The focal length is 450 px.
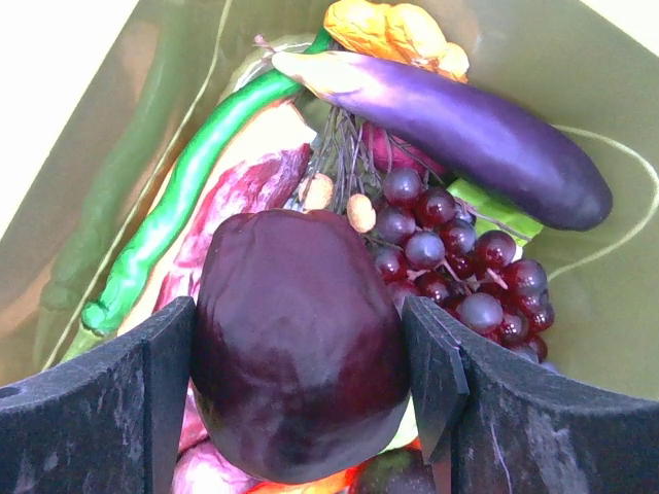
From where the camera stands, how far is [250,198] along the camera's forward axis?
0.896 feet

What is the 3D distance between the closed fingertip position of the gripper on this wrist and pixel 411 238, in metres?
0.10

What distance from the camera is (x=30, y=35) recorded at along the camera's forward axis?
0.502 ft

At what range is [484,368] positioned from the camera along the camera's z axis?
0.273ft

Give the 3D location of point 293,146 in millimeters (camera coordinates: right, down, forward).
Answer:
(-22, -62, 274)

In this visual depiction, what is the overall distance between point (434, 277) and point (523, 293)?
0.04 meters

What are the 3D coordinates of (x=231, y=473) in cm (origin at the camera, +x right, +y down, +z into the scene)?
(-5.9, 13.6, 26.3)

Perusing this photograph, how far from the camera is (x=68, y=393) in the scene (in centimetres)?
7.0

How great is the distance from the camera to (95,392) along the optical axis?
0.234 feet

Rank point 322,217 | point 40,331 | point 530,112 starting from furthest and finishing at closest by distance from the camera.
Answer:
point 530,112, point 40,331, point 322,217

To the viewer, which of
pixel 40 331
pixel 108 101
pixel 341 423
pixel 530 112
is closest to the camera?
pixel 341 423

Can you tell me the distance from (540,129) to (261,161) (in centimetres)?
15.8

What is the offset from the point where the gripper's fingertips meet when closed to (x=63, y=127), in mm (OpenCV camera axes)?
(-84, -61, 4)

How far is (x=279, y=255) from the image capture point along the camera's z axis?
12.2 centimetres

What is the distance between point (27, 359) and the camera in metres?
0.24

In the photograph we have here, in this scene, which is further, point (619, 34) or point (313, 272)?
point (619, 34)

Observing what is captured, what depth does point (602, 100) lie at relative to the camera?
223mm

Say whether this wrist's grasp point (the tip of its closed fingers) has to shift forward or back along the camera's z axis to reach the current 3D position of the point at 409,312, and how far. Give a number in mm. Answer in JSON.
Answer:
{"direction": "back", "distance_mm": 23}

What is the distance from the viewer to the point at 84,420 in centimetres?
6.3

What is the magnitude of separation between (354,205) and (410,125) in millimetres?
53

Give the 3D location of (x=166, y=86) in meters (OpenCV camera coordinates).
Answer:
(-0.084, -0.082, 0.228)

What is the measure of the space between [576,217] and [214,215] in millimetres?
207

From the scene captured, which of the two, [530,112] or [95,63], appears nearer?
[95,63]

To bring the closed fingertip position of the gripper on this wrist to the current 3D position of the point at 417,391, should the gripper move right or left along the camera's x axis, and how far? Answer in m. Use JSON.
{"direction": "right", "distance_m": 0.030}

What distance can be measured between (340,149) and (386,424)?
18.5cm

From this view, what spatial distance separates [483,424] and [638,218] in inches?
9.20

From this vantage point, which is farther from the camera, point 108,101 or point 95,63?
point 108,101
